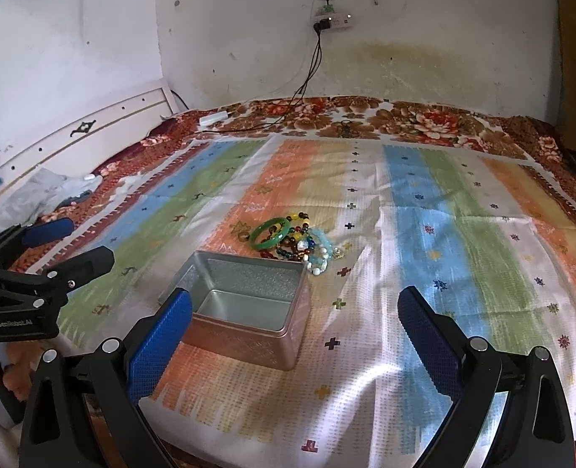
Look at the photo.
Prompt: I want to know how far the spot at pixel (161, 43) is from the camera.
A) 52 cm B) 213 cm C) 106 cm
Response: C

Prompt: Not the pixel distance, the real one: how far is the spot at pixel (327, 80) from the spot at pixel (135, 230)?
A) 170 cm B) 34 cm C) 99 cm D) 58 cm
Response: C

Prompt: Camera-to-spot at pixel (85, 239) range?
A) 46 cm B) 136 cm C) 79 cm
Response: A

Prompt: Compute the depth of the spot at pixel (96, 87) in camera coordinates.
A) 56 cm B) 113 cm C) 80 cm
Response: C

